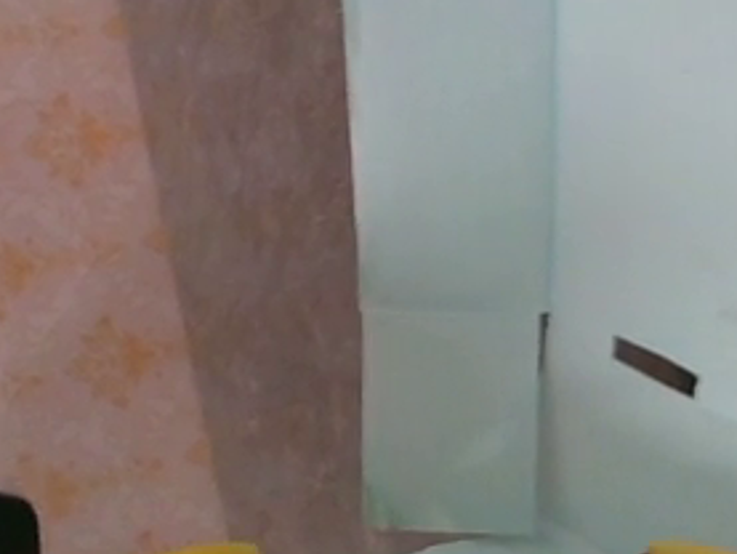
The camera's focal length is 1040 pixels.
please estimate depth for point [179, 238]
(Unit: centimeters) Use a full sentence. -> Point [179, 238] is at a depth of 59.0 centimeters.
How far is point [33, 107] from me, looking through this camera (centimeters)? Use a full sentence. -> Along the camera's viewing axis, point [33, 107] is 65.9 centimeters out.
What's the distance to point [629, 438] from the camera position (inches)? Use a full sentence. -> Point [629, 438] is at a depth of 8.6 inches.
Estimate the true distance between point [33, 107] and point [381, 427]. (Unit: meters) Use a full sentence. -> Measured in 3D, the distance from point [33, 107] to point [381, 427] is 0.502 meters.
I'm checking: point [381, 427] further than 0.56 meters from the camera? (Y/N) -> N
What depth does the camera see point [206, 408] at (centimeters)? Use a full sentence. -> The range from the camera to point [206, 408] is 61.7 centimeters.
